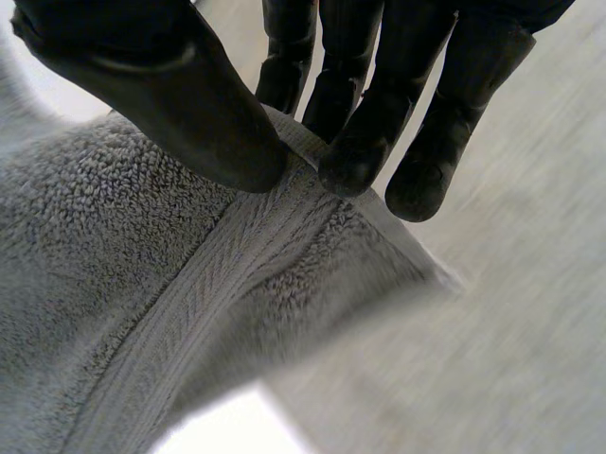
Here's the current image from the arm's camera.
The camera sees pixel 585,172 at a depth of 58.0 cm.
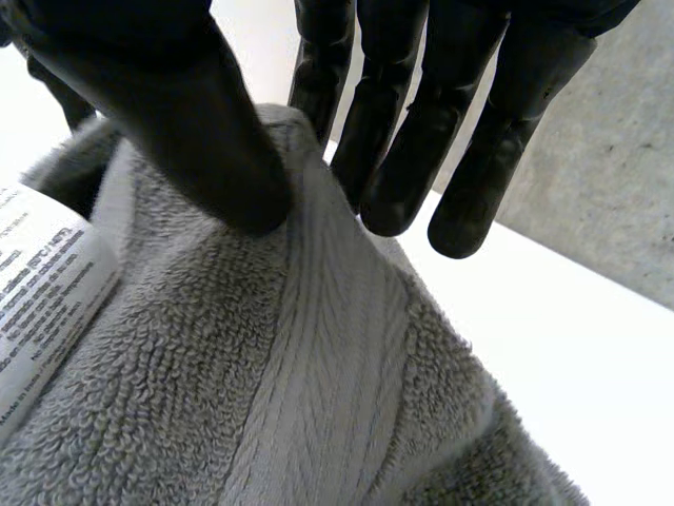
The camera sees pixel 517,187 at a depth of 62.3 cm.
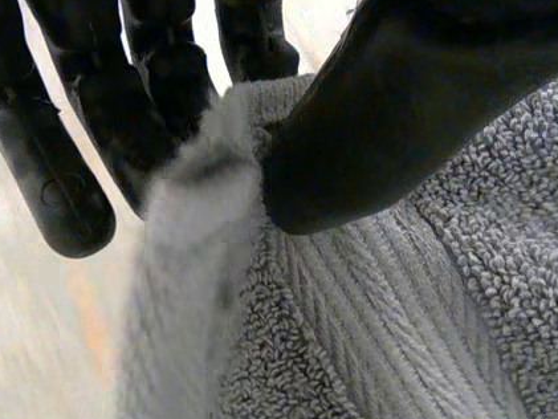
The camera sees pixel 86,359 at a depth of 46.0 cm.
